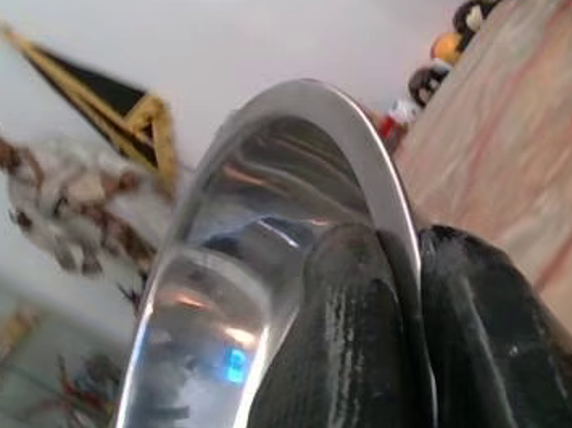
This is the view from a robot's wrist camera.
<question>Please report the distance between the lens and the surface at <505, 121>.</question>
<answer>Looks like 65.5 centimeters.</answer>
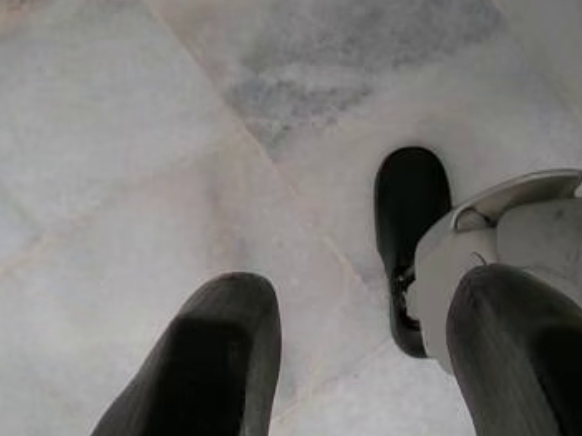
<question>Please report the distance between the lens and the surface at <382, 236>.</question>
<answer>Looks like 64.2 centimeters.</answer>
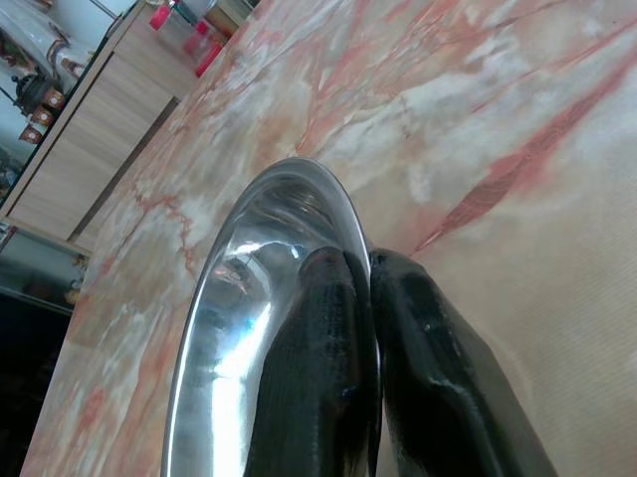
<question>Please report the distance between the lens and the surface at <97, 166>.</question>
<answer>Looks like 105.3 centimeters.</answer>
